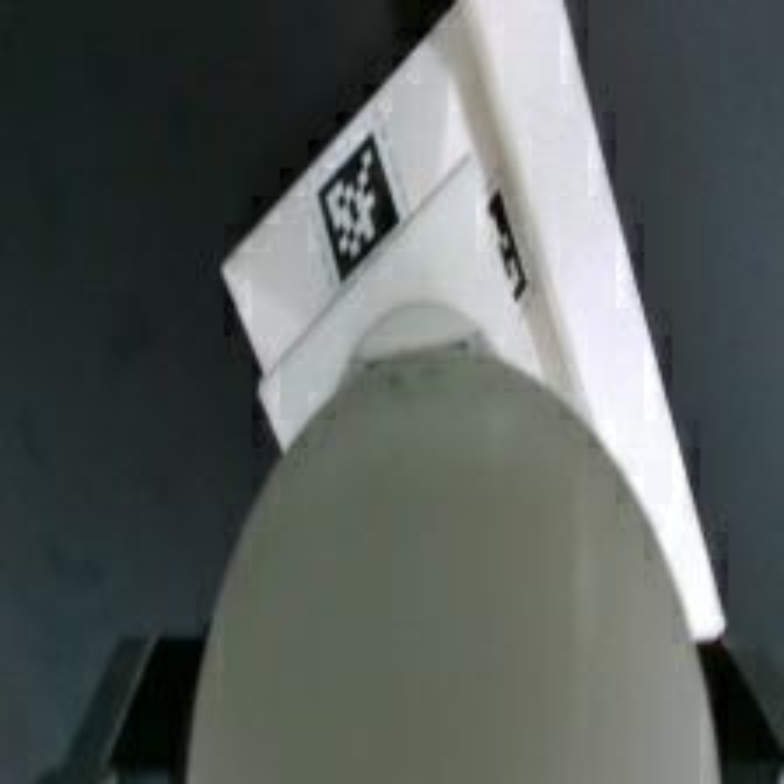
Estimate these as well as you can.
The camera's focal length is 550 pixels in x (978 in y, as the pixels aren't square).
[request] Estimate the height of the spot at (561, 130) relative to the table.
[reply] Its height is 3.2 centimeters.
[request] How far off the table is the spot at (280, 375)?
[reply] Its height is 6.2 centimeters.
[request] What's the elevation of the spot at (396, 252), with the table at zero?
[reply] It's 6.3 centimeters up.
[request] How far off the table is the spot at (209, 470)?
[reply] It's 0.0 centimeters up.
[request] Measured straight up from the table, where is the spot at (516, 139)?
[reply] Its height is 3.1 centimeters.
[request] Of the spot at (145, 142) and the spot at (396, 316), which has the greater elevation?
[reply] It's the spot at (396, 316).
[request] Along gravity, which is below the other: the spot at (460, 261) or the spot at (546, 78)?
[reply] It's the spot at (546, 78).
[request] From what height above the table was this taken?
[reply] The camera is at 18.5 centimeters.
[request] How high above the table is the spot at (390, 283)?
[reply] It's 6.3 centimeters up.
